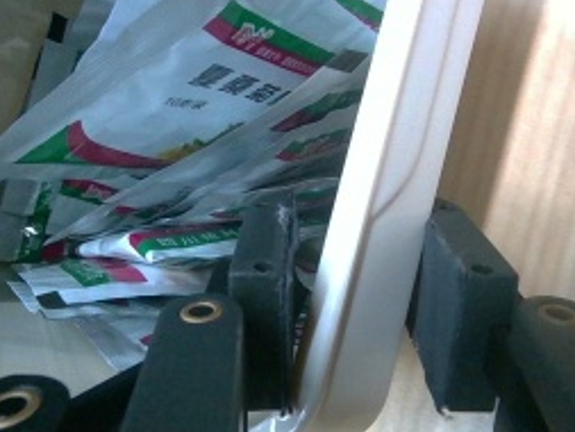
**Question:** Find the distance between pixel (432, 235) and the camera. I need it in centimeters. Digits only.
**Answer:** 8.1

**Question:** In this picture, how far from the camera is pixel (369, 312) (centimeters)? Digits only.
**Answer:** 7.9

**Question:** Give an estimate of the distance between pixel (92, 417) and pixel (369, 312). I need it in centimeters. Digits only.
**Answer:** 4.3

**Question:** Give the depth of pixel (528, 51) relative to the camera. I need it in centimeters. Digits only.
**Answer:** 12.9

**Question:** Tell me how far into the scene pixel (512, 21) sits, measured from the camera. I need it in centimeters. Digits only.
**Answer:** 13.5

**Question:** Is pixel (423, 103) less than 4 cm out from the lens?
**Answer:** no

